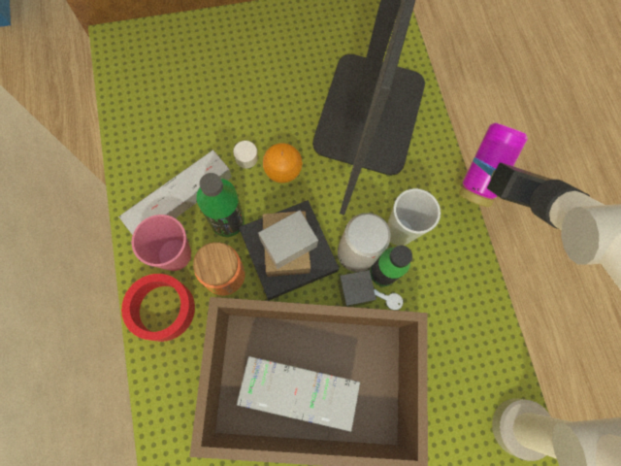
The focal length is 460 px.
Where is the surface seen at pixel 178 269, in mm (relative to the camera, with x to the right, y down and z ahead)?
(-216, 59, 743)

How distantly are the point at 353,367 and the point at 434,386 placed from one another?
131mm

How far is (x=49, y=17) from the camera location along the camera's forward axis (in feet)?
5.943

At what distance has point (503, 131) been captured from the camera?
0.693 meters

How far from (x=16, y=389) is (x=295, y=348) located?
537 millimetres

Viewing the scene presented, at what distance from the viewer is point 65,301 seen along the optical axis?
43.26 inches

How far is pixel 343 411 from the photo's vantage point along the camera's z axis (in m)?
0.609

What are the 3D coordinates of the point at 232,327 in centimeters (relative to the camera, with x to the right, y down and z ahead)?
(-12.5, 15.1, 72.9)

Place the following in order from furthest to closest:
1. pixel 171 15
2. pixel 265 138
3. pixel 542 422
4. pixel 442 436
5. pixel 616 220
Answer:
pixel 171 15, pixel 265 138, pixel 442 436, pixel 542 422, pixel 616 220

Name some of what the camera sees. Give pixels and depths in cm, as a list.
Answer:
- jar (491, 153): 70.7 cm
- can (363, 242): 65.3 cm
- bottle (219, 205): 64.4 cm
- key (391, 300): 75.1 cm

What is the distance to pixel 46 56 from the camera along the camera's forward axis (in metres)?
1.763

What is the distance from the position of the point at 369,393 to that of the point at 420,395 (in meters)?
0.127

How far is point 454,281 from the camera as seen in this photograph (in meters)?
0.768

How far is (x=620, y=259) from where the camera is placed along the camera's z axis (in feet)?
1.494

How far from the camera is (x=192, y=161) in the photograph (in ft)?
2.646

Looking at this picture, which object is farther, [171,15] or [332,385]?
[171,15]

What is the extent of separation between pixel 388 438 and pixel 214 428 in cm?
26.2

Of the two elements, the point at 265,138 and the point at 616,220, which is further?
the point at 265,138
